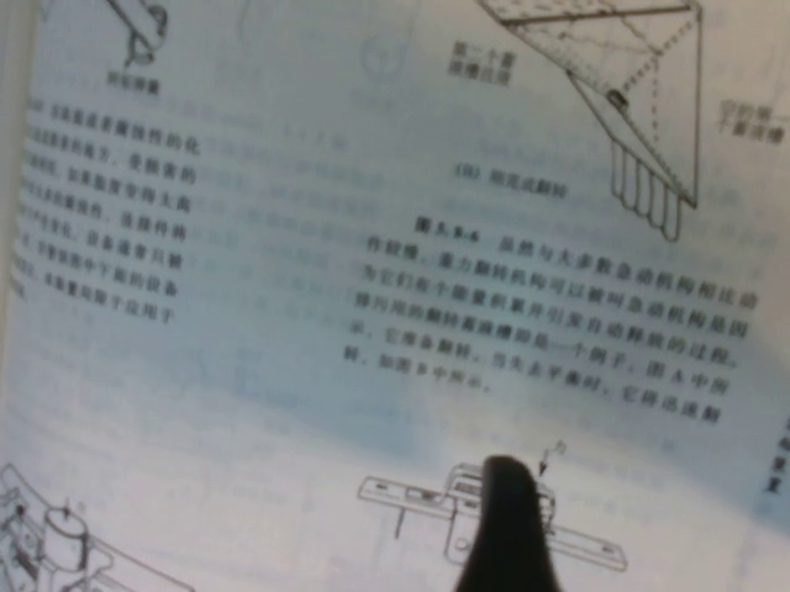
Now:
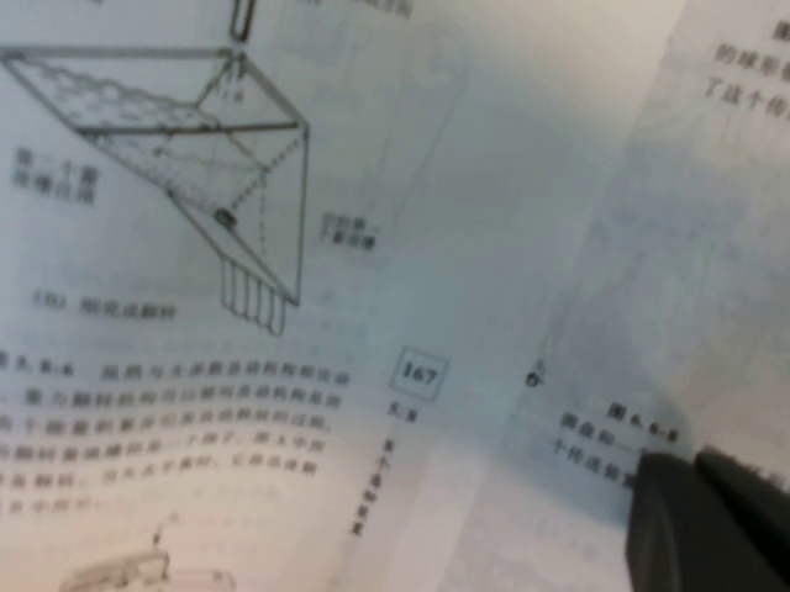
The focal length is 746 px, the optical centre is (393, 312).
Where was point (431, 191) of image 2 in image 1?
out of view
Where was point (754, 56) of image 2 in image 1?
out of view
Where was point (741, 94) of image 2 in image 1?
out of view
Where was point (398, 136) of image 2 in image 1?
out of view
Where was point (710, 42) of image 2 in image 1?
out of view
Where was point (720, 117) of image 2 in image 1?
out of view
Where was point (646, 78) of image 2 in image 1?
out of view
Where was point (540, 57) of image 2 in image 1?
out of view
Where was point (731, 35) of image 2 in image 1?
out of view
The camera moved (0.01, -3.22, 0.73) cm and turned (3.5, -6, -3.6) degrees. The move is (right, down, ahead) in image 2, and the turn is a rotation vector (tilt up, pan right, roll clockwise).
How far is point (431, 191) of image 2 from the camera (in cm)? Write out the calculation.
Same point in image 1: out of view, so can't triangulate
Estimated depth ≈ 12.5 cm
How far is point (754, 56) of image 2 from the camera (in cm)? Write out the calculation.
Same point in image 1: out of view, so can't triangulate
Estimated depth ≈ 11.1 cm
